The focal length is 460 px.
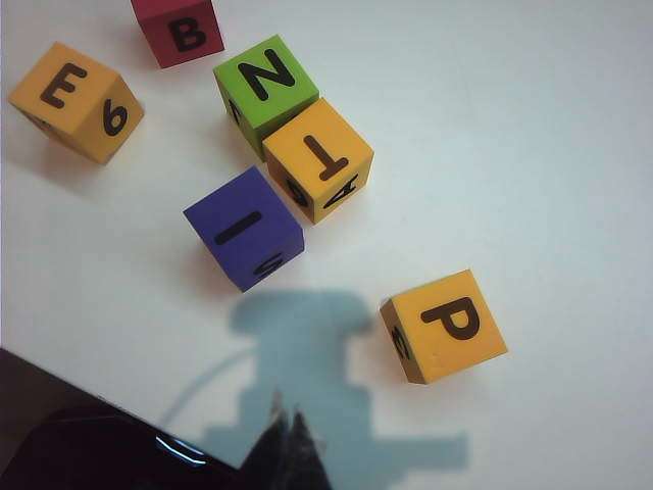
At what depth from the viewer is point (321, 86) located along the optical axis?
35.7 centimetres

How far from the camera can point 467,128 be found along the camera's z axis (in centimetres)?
35.2

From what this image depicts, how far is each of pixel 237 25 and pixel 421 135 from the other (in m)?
0.17

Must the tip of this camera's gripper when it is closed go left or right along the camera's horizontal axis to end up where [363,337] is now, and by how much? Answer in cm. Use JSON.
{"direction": "right", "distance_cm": 3.0}

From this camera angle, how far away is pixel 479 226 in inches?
13.01

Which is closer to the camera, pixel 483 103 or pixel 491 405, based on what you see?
pixel 491 405

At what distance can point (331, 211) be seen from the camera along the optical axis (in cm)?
32.9

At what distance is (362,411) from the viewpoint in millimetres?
294

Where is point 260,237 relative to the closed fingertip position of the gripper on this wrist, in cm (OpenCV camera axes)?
(-3.3, -4.1, 17.4)

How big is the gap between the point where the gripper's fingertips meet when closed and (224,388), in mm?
214

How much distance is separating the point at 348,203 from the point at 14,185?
234 millimetres

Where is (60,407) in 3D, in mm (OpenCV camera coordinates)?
(-592, 358, 1016)

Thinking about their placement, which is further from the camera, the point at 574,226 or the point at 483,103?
the point at 483,103

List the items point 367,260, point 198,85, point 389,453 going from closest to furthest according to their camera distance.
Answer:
point 389,453
point 367,260
point 198,85

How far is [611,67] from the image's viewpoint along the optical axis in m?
0.37

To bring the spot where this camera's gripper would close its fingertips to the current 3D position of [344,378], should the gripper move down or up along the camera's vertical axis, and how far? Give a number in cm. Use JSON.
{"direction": "down", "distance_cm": 4.9}

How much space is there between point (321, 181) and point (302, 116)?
4.5 cm

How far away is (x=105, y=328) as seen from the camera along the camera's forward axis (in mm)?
301

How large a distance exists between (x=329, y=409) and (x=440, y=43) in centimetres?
28.9

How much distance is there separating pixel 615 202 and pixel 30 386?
1.17 meters

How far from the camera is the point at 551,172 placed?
34.4 centimetres

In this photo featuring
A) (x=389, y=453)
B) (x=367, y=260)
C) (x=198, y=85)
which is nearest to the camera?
(x=389, y=453)

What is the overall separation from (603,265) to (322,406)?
0.22 metres

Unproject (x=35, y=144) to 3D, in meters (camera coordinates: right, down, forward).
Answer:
(-0.213, -0.071, 0.334)

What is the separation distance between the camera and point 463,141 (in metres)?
0.35

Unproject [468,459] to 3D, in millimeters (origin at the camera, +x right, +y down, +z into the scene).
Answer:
(84, 134, 289)

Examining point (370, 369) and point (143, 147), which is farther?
point (143, 147)
